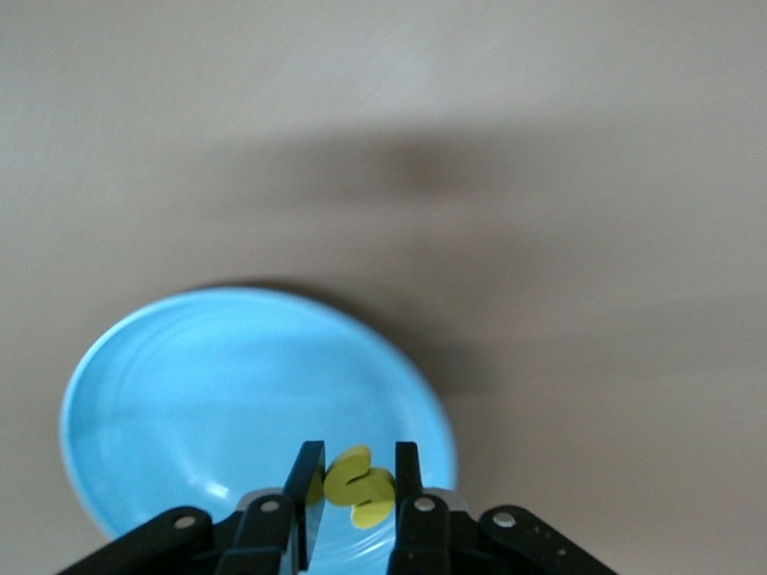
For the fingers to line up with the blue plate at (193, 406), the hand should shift 91 millimeters to the left.
